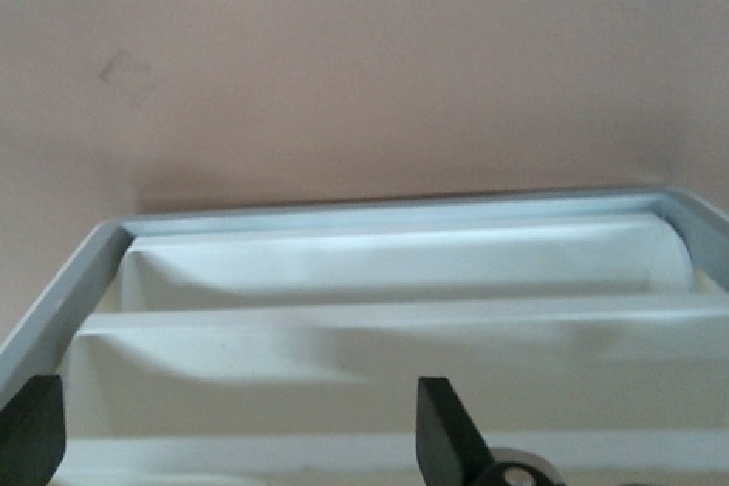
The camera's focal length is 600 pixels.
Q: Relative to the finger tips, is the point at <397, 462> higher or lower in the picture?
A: Lower
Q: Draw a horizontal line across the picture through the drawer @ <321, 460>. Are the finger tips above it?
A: Yes
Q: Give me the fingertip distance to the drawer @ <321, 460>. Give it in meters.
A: Approximately 0.025 m
